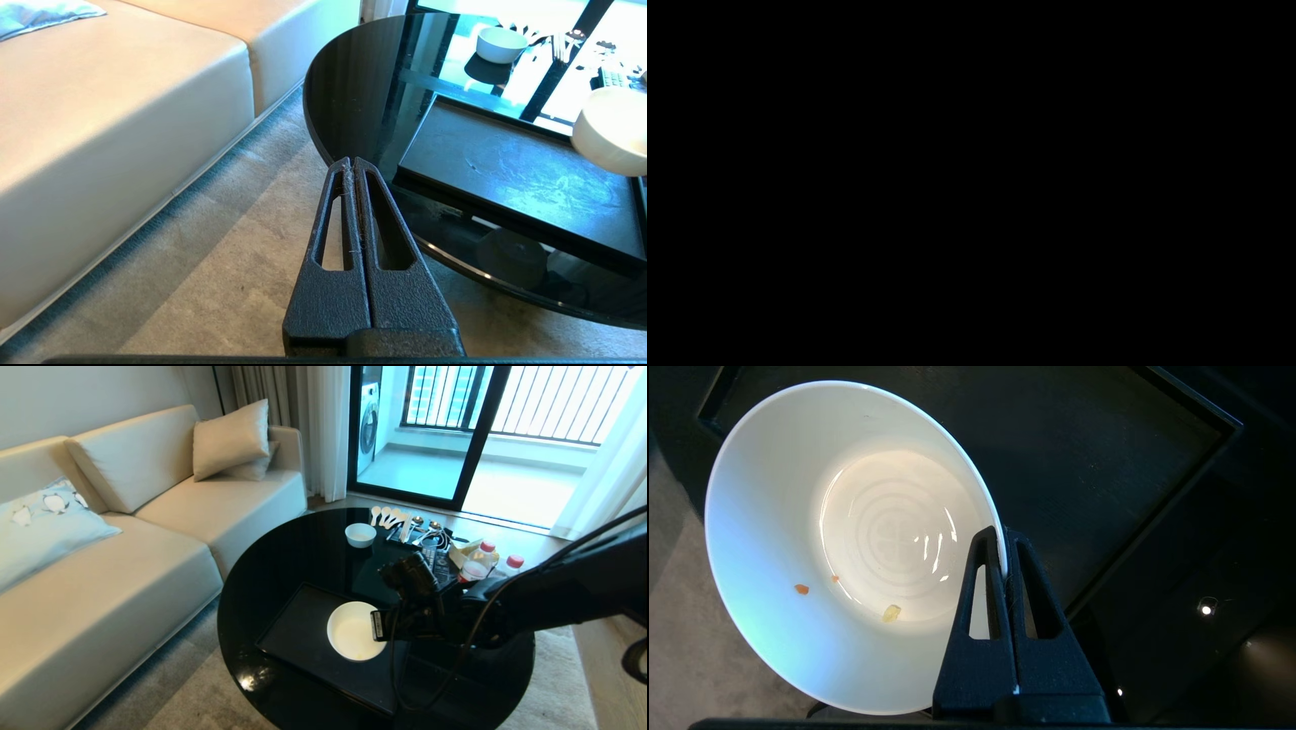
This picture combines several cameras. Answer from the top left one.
The spot at pixel 144,142 vs the spot at pixel 210,200: is the first one farther from the camera? Yes or no?
No
The spot at pixel 490,73 vs the spot at pixel 94,97: is the first one farther from the camera? Yes or no?
Yes
The spot at pixel 86,37 vs the spot at pixel 382,105: is the first one farther from the camera? Yes or no?
Yes
Where along the depth axis is the spot at pixel 535,81, counting from the camera? I need it in m.
0.761 m
distance from the spot at pixel 94,97 to the spot at pixel 535,81? I need it in m.
0.952 m
